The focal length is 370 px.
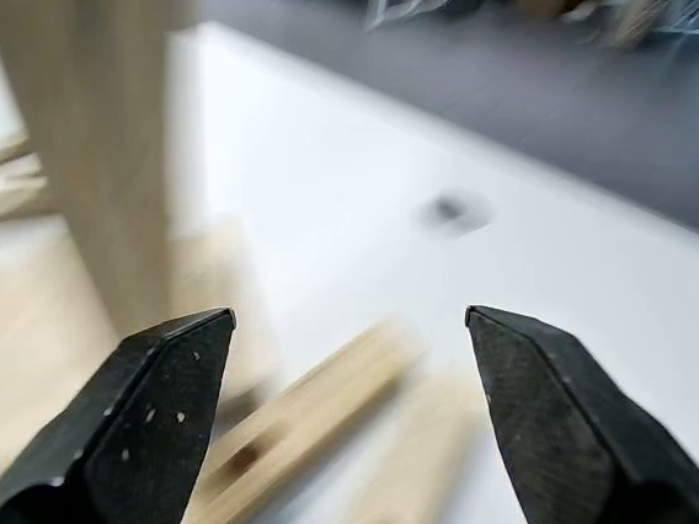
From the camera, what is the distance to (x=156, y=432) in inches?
2.45

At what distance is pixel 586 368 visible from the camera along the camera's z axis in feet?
0.203

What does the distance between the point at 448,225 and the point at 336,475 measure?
0.232m

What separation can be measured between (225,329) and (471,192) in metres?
0.332

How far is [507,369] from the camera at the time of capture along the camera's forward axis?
78mm

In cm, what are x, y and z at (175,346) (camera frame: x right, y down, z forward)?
(-3.3, 1.6, 7.1)

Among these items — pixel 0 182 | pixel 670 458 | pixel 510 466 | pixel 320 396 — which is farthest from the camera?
pixel 0 182

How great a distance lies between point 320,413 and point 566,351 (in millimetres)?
142

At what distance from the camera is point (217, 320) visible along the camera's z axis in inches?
3.65

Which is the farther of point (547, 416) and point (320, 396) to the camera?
point (320, 396)

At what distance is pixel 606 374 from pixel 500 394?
0.96 inches

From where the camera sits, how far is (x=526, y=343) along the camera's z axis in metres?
0.070

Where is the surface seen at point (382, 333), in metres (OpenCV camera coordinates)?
(0.019, 0.043, 0.219)

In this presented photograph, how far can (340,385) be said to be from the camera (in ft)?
0.635

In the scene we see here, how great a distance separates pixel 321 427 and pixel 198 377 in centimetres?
11.6

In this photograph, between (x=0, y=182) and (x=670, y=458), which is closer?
(x=670, y=458)

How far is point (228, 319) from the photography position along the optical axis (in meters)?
0.099

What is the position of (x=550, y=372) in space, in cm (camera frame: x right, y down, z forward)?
(3.4, 1.9, 6.2)

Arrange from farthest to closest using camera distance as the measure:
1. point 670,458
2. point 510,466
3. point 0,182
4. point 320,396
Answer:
1. point 0,182
2. point 320,396
3. point 510,466
4. point 670,458

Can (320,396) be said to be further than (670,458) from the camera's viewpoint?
Yes

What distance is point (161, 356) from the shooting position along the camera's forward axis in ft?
0.218

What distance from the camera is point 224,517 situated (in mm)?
154
